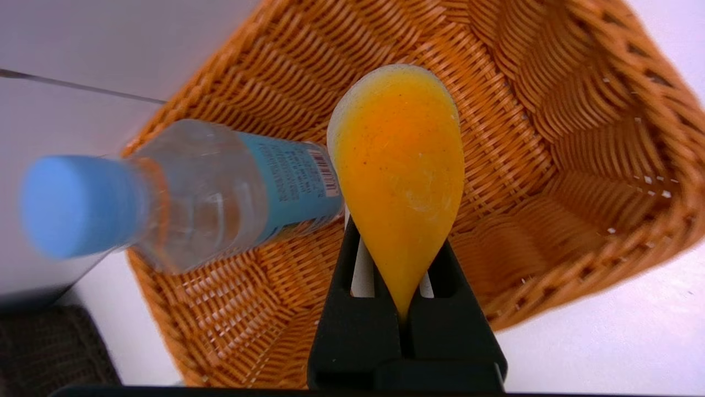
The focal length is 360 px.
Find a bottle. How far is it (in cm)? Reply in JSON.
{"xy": [218, 191], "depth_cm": 14.4}
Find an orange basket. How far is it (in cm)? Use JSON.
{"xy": [584, 122], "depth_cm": 16.3}
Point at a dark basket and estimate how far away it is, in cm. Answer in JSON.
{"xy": [55, 357], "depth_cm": 36.1}
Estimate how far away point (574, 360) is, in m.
0.22
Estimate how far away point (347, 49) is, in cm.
21.7
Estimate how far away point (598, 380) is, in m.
0.21
